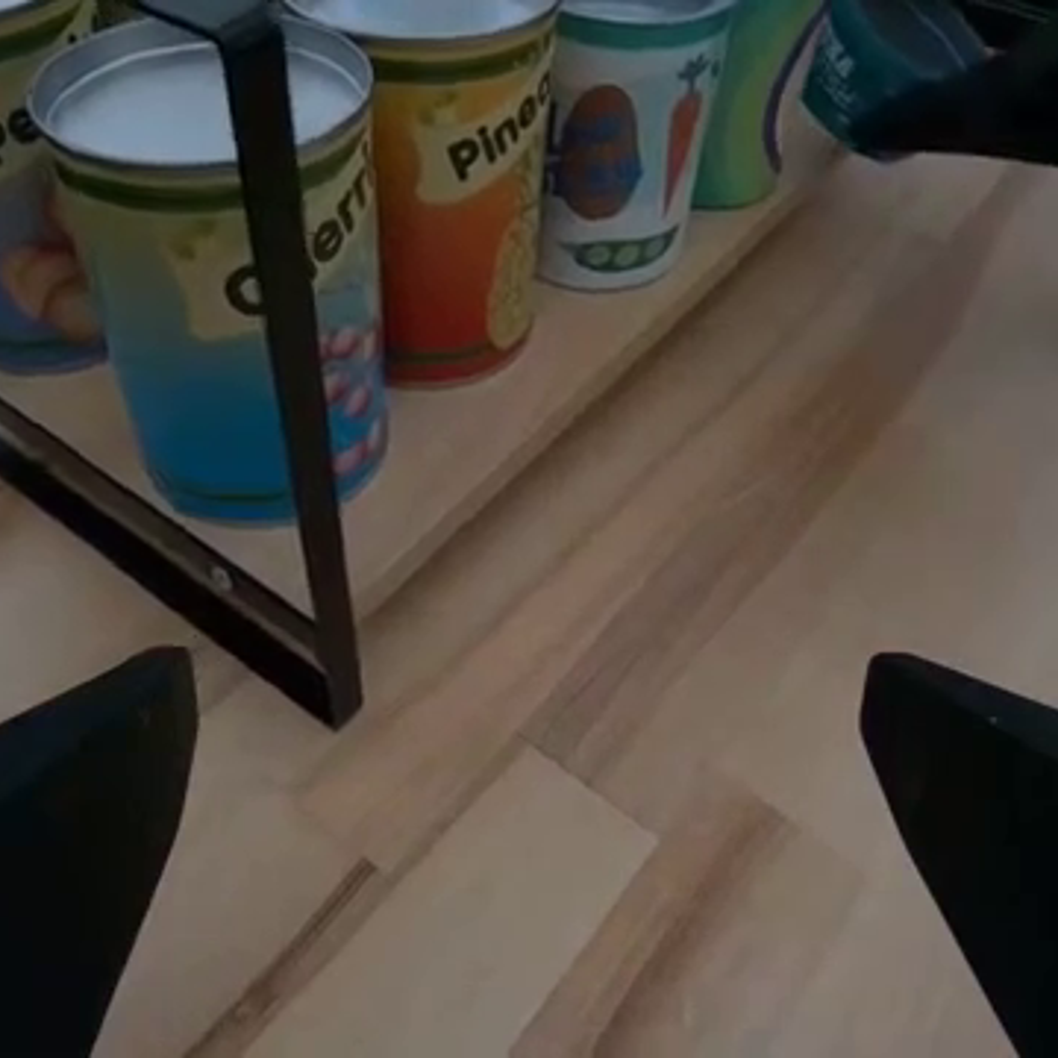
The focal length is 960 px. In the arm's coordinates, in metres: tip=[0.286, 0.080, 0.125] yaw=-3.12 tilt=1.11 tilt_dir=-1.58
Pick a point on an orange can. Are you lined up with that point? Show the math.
Orange can: at (459, 54)
Spot straight below the gripper: (474, 1053)
Gap right in the image ≈ -0.012 m
Gap up in the image ≈ 0.153 m
Image right, in the arm's axes = (cos(yaw), sin(yaw)) = (cos(-3.12), sin(-3.12)) = (-1.000, -0.022)
Image up, in the arm's axes = (-sin(yaw), cos(yaw)) = (0.022, -1.000)
Move = gap right × image right + gap up × image up = -0.012 × (-1.000, -0.022) + 0.153 × (0.022, -1.000) = (0.015, -0.153) m
Goal = tip + move = (0.286, 0.080) + (0.015, -0.153) = (0.301, -0.073) m
Length of the move = √(0.015² + (-0.153)²) = 0.154 m
Lined up (within 0.02 m)? 0.154 ≥ 0.02, so no
